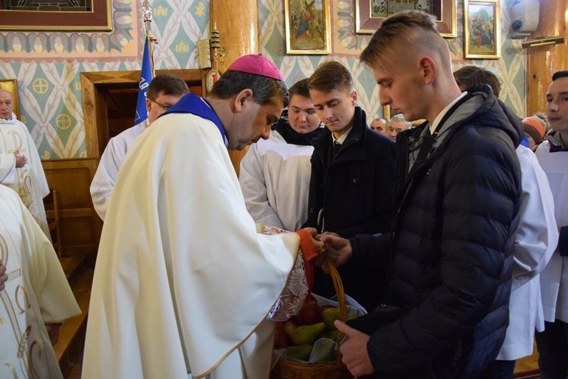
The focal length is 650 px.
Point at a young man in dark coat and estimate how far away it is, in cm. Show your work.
Position in the image: (347, 177)
Opposite edges: (338, 63), (363, 306)
Size in the image = sqrt((363 - 338)^2 + (306 - 63)^2) = 244 px
Physical size ≈ 82.2 cm
Depth = focal length * physical size / size in the image = 650 * 82.2 / 244 = 219.0 cm
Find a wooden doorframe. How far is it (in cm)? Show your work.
Position in the image: (99, 104)
Opposite edges: (84, 117), (207, 70)
Size in the image = sqrt((207 - 84)^2 + (117 - 70)^2) = 132 px
Physical size ≈ 96.4 cm
Depth = focal length * physical size / size in the image = 650 * 96.4 / 132 = 474.7 cm
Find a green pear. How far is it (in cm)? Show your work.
Position in the image: (306, 333)
Opposite edges: (290, 339), (325, 327)
Size in the image = sqrt((325 - 290)^2 + (339 - 327)^2) = 37 px
Physical size ≈ 9.8 cm
Depth = focal length * physical size / size in the image = 650 * 9.8 / 37 = 172.2 cm
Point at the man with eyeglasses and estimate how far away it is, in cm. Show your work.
Position in the image: (121, 143)
Opposite edges: (92, 202), (176, 75)
Size in the image = sqrt((176 - 92)^2 + (202 - 75)^2) = 152 px
Physical size ≈ 69.8 cm
Depth = focal length * physical size / size in the image = 650 * 69.8 / 152 = 298.5 cm
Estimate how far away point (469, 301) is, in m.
1.430
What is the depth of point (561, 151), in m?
2.379
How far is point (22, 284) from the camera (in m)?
1.891
